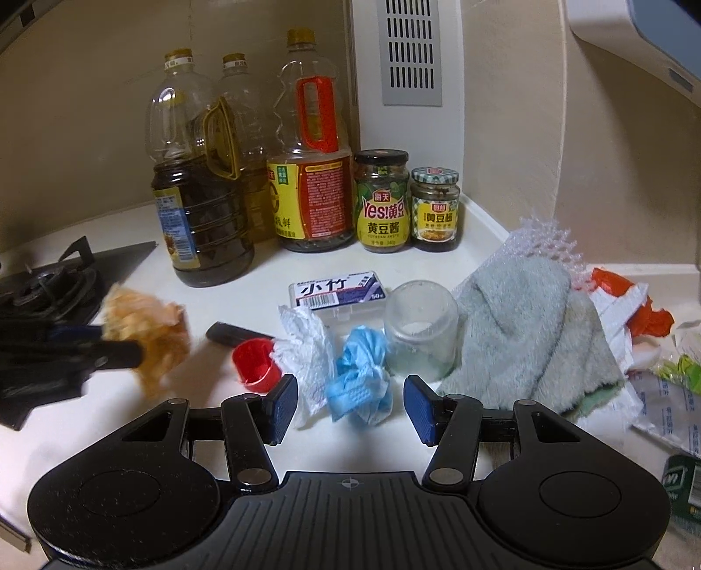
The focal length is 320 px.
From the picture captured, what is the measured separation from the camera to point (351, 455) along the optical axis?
0.188 metres

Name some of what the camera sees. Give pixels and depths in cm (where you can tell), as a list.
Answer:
- dark stick (232, 333): 28.1 cm
- white crumpled tissue (306, 350): 21.1 cm
- red cap (256, 363): 23.6 cm
- wrapper (149, 337): 18.8 cm
- gas hob (52, 289)
- white counter (80, 437): 18.4 cm

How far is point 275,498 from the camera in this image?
0.049m

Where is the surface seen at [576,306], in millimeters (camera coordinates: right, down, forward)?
(126, 2, 148)

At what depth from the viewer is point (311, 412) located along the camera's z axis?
0.665ft

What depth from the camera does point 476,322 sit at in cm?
19.7

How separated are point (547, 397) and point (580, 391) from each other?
0.017 metres

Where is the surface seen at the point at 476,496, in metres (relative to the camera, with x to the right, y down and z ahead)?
(0.025, 0.036, 0.051)

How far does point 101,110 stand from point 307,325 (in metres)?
0.664

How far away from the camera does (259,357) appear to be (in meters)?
0.237

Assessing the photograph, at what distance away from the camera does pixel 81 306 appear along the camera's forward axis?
35.1 centimetres

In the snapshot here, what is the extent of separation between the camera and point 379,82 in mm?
353

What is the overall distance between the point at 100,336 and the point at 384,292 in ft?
0.745

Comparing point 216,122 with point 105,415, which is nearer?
point 105,415

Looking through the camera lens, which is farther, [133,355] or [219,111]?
[219,111]

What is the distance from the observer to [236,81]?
357 mm

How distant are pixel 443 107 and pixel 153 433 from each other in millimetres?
459

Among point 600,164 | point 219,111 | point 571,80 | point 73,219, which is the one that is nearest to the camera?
point 571,80
